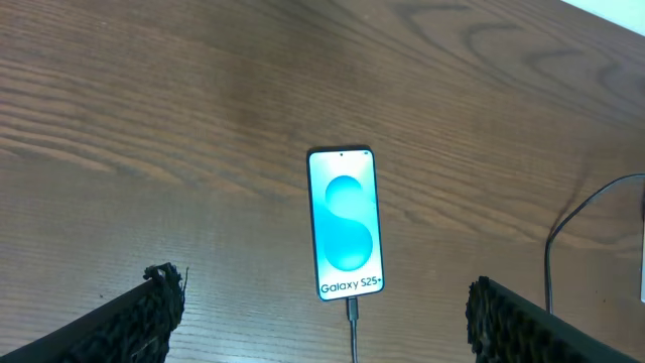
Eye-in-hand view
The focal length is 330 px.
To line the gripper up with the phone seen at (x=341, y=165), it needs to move 17 millimetres right.
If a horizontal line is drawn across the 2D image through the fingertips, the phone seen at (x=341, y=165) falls above it.
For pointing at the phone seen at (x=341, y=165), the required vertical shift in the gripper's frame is down.
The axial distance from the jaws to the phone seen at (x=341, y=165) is 256 millimetres.
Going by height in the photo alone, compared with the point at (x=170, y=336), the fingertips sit higher.
